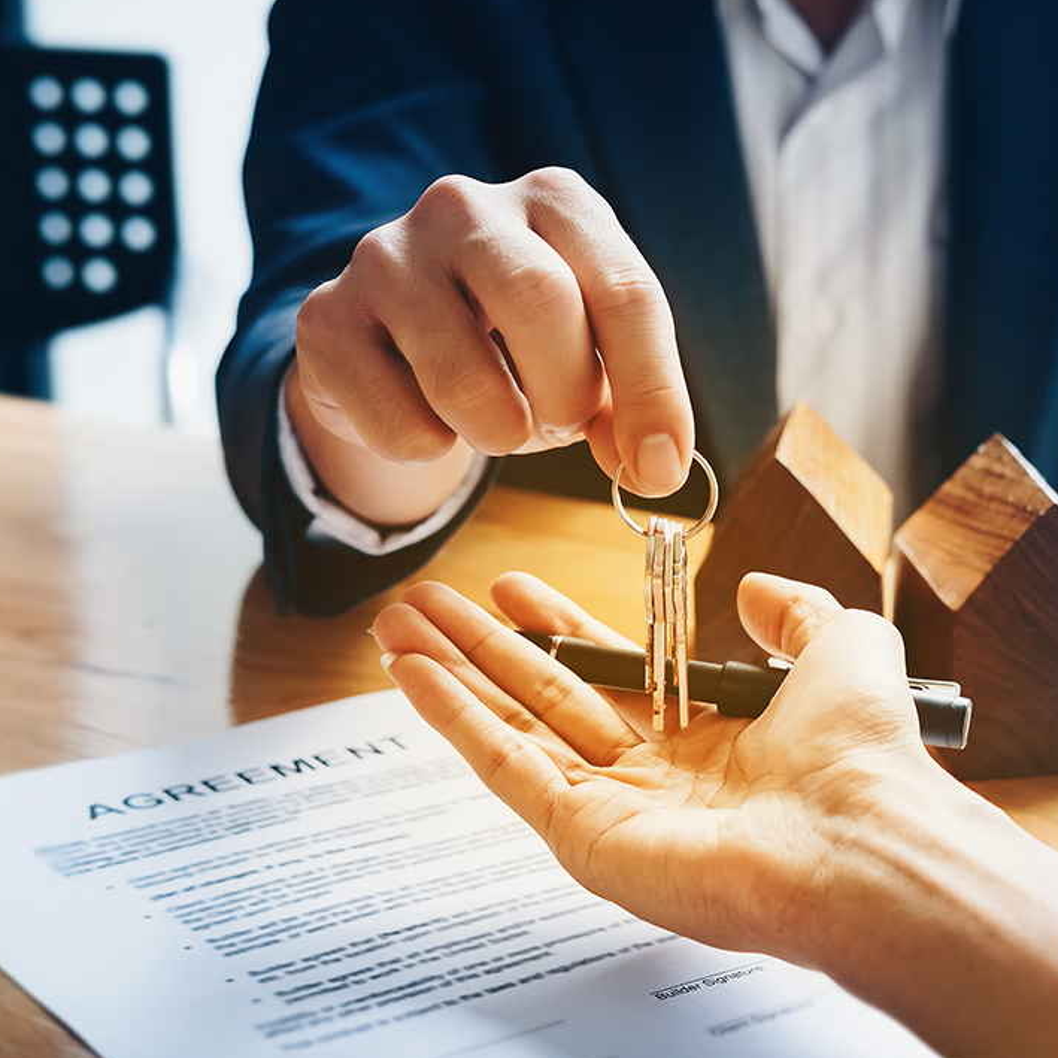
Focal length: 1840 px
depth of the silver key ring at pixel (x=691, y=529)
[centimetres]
Depth: 52.2cm.
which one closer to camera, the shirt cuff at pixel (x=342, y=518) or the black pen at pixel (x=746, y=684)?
The black pen is the nearer one.
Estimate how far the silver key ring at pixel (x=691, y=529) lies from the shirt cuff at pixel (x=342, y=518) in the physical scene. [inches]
I get 7.1in.
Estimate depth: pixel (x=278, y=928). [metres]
Estimated at 0.451m.
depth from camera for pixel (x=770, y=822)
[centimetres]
Close to 43.4cm.
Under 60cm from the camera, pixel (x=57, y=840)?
Yes
